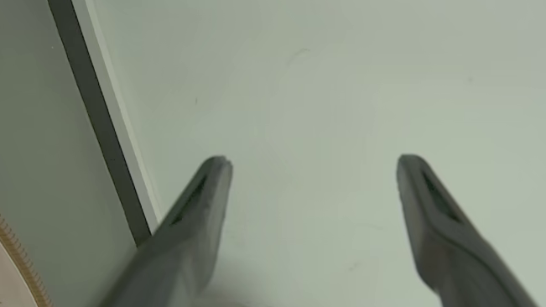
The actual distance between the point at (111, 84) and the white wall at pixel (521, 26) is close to 61.3cm.
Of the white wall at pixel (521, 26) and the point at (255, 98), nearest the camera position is the white wall at pixel (521, 26).
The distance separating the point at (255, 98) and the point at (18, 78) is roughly 33.1cm.
